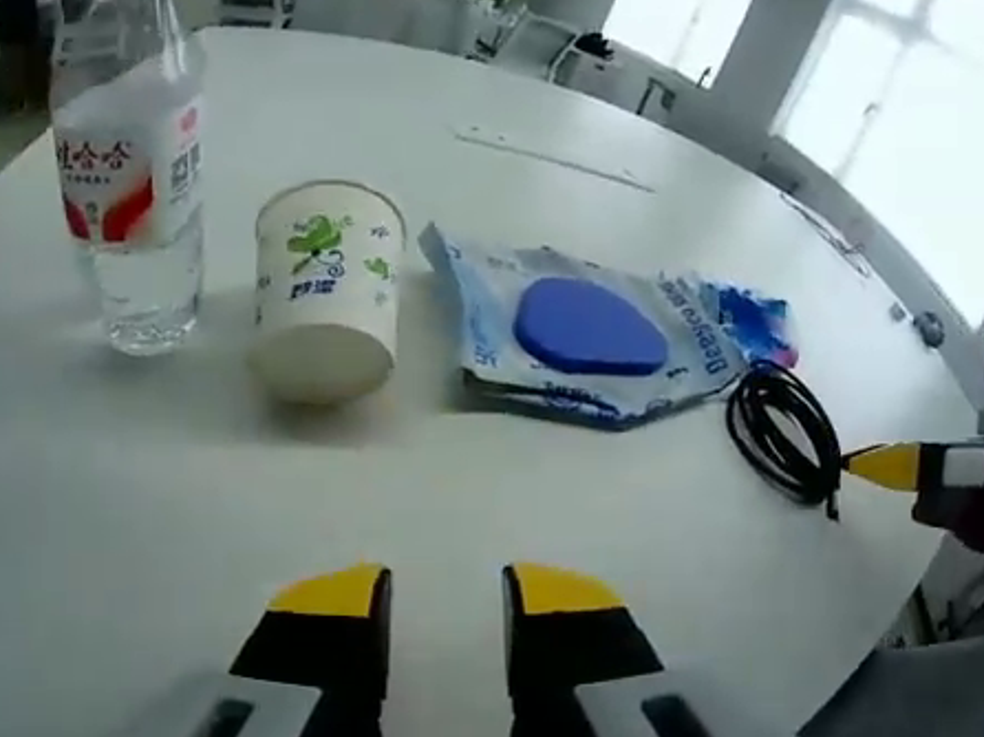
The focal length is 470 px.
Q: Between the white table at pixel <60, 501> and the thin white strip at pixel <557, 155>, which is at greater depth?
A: The thin white strip.
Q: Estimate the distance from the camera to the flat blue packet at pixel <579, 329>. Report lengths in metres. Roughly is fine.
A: Approximately 0.26 m.
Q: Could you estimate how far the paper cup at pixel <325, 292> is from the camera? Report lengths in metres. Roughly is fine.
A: Approximately 0.16 m.
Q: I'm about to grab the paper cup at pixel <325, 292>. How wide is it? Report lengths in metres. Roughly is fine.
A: Approximately 0.05 m.
